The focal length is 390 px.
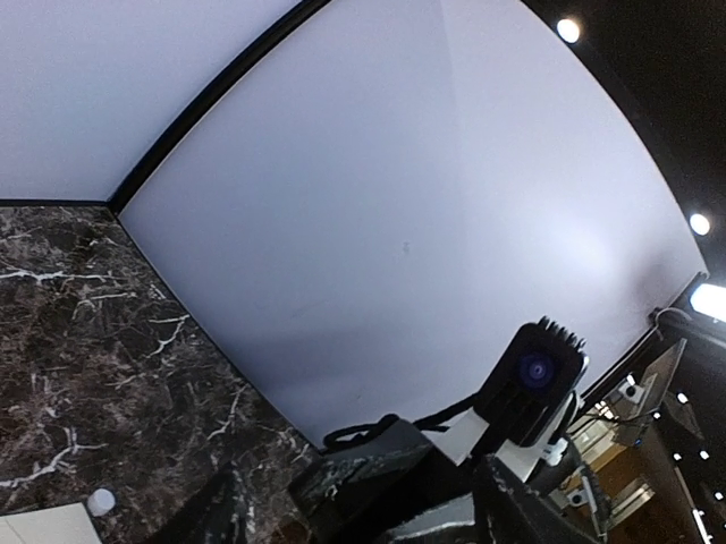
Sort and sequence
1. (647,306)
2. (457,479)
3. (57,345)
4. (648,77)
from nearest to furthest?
(457,479)
(57,345)
(647,306)
(648,77)

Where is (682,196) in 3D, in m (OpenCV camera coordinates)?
(2.237, -0.522, 1.955)

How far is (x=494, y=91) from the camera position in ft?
2.200

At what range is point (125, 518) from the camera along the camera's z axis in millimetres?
308

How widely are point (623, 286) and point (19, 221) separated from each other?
111.6 centimetres

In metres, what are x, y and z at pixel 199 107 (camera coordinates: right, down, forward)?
(-0.322, -0.347, 0.720)

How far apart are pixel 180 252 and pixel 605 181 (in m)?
0.902

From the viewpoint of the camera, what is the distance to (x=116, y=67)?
465 millimetres

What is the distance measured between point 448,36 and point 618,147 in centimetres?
41.8

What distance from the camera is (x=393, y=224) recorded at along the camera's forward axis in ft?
2.382

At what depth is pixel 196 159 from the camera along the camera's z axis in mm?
754

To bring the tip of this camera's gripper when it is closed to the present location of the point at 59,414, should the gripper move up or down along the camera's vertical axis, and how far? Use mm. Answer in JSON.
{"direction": "down", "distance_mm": 104}

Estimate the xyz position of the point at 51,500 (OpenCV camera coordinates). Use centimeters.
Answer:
(-29.2, 22.0, 25.2)

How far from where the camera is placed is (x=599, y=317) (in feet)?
2.295

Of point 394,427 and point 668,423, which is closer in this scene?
point 394,427

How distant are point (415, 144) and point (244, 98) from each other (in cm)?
36.3

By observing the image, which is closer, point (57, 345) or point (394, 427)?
point (394, 427)

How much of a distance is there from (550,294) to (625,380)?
0.948 feet

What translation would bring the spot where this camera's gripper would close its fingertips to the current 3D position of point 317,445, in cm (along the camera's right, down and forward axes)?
(-8.2, 32.6, 70.8)

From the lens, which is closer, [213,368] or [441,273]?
[213,368]

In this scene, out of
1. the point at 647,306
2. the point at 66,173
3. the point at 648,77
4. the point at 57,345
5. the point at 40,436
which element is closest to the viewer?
the point at 40,436

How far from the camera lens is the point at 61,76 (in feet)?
1.271

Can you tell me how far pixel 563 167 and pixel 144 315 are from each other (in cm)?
81.9

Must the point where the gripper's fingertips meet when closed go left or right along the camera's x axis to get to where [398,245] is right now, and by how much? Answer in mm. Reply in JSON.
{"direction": "right", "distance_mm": 83}

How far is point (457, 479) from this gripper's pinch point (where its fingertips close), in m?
0.077

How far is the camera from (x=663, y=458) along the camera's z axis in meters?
3.707

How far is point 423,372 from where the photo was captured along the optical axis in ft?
2.475
